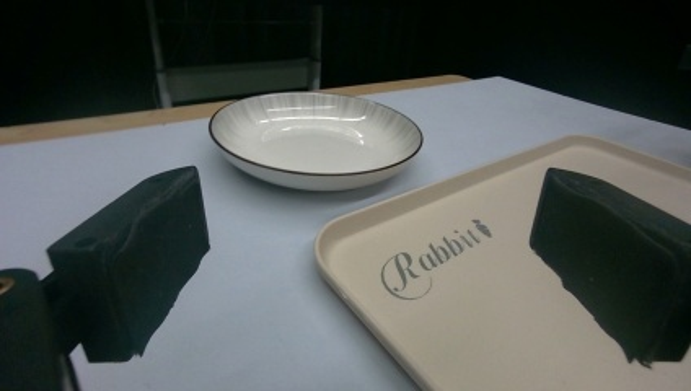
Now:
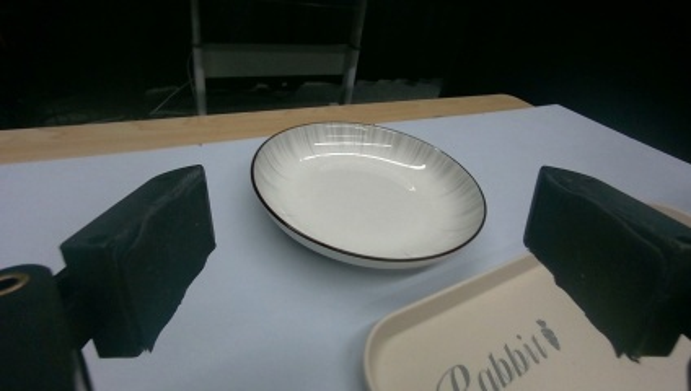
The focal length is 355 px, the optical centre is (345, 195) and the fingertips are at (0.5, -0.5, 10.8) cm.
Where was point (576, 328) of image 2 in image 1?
[507, 223]
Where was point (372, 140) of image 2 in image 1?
[322, 106]
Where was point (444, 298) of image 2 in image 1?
[387, 206]
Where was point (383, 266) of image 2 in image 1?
[332, 185]
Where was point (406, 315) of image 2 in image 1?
[353, 219]
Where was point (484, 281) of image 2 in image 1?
[422, 194]
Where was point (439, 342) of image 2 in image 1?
[385, 239]
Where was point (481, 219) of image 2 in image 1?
[418, 145]
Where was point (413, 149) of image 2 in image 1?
[359, 108]
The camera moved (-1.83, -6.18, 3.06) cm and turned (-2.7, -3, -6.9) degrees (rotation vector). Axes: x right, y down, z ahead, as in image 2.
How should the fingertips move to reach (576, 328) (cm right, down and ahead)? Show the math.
Match in image 1: (507, 223)
Lens distortion: small
With the camera's turn undone = (507, 223) rotated by (2.7, 3, 6.9) degrees = (526, 228)
Disparity in y = 228 - 328 = -100 px
Pixels from centre = 228 - 195 = 33 px
Depth = (focal length × move down - pixels from centre × move ahead) / disparity = (355 × (-6.18) - 33 × 3.06) / (-100) = (-2193.9 - 100.98) / (-100) = -2294.88 / (-100) = 22.9 cm
Right of the camera ≈ 15.0 cm
Down from the camera ≈ 8.7 cm
From the fingertips = (right, down, depth) - fingertips = (15.0, 8.7, 22.9) - (0.5, -0.5, 10.8) = (14.5, 9.2, 12.1) cm
Would the fingertips close on that exact spot? no
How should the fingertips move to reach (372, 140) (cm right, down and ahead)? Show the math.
Match in image 1: (322, 106)
Lens distortion: small
With the camera's turn undone = (322, 106) rotated by (2.7, 3, 6.9) degrees = (352, 87)
Disparity in y = 87 - 140 = -53 px
Pixels from centre = 87 - 195 = -108 px
Depth = (focal length × move down - pixels from centre × move ahead) / disparity = (355 × (-6.18) - (-108) × 3.06) / (-53) = (-2193.9 - (-330.48)) / (-53) = -1863.42 / (-53) = 35.2 cm
Right of the camera = (x - centre x) × depth / focal length = (372 - 345) × 35.2 / 355 = 2.7 cm
Down from the camera = (y - centre y) × depth / focal length = (140 - 195) × 35.2 / 355 = -5.5 cm
From the fingertips = (right, down, depth) - fingertips = (2.7, -5.5, 35.2) - (0.5, -0.5, 10.8) = (2.2, -5.0, 24.4) cm
Would the fingertips close on that exact spot? no
